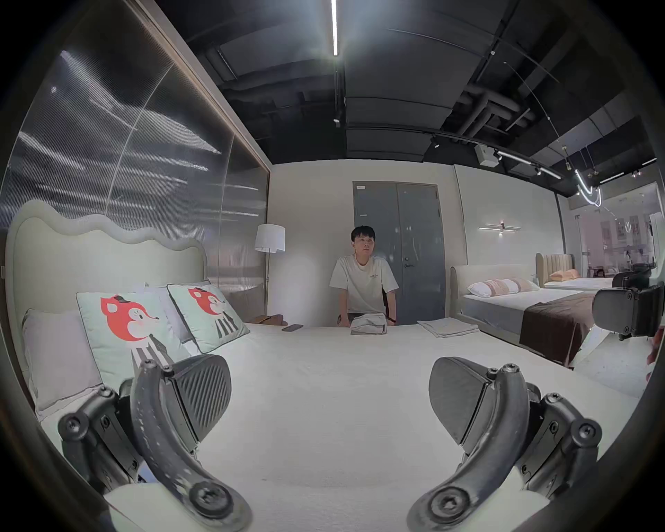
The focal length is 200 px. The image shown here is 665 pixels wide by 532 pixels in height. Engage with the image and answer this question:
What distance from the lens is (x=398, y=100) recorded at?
1.590 metres

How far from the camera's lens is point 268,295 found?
2.814m

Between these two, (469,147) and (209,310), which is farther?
(469,147)

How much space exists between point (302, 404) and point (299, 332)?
0.722 meters

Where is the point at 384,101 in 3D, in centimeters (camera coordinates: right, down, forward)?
(57.3, -182.6, 164.4)

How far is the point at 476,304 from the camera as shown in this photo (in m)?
2.080

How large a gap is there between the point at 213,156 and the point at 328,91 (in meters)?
2.154

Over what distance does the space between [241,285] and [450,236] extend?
10.251ft

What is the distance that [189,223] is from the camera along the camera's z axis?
1.282 meters

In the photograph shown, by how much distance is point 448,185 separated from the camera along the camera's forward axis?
9.301ft

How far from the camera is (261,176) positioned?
8.924ft

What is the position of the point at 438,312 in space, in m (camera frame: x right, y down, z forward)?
(1.656, 0.745, 2.763)

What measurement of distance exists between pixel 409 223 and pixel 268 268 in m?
2.245

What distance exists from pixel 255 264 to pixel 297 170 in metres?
1.680

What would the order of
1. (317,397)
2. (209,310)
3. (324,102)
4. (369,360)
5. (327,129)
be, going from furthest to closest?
1. (327,129)
2. (324,102)
3. (209,310)
4. (369,360)
5. (317,397)

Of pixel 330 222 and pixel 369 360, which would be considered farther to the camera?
pixel 330 222

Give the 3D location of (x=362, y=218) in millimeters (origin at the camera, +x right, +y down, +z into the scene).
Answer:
(435, -709, 2876)

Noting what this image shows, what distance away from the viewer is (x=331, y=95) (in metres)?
2.389

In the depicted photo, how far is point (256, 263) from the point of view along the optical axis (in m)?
2.574

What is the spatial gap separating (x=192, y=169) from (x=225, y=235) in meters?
0.780

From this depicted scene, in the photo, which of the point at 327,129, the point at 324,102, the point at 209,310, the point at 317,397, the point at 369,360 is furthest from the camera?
the point at 327,129

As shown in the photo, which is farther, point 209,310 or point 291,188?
point 291,188

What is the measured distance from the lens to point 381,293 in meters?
1.606
